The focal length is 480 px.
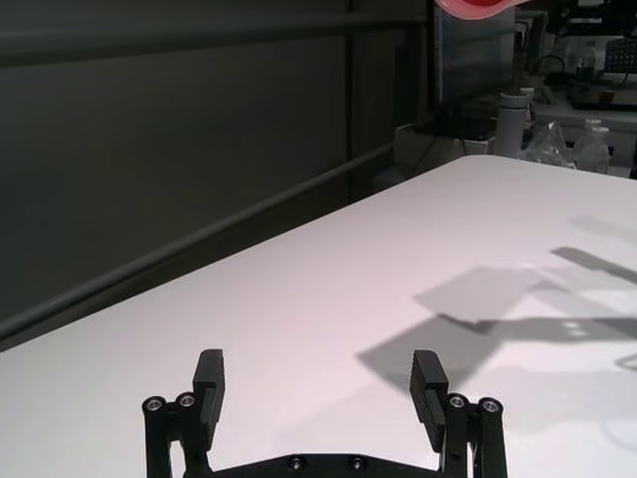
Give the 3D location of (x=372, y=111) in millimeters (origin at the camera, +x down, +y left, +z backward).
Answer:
(-413, -173, -1563)

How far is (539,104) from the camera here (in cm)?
160.7

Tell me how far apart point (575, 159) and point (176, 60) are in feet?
2.962

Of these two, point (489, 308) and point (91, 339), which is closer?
point (91, 339)

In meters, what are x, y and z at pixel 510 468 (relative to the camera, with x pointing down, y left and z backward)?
(0.133, -0.110, -0.282)

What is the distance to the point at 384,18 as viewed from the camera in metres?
1.175

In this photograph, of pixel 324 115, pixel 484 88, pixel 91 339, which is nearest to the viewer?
pixel 91 339

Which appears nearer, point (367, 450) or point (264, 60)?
point (367, 450)

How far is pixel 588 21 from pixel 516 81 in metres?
1.421

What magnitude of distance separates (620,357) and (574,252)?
182 mm

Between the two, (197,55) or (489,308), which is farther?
(197,55)

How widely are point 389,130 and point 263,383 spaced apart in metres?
1.437

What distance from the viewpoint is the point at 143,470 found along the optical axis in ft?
0.909

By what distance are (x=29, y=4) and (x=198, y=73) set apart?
0.345 m

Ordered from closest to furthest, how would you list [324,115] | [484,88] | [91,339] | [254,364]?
[254,364] < [91,339] < [484,88] < [324,115]

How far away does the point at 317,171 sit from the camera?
4.717 feet

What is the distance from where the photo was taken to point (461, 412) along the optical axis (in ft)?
0.468

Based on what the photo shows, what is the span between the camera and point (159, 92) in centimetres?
92.5

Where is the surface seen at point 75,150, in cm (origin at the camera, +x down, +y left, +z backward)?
(-15.5, 42.7, -81.4)

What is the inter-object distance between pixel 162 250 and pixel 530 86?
1.325 metres

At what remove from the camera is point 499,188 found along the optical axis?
72.1 cm

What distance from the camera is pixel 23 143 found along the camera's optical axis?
2.428 ft

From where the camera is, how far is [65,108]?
77.9cm
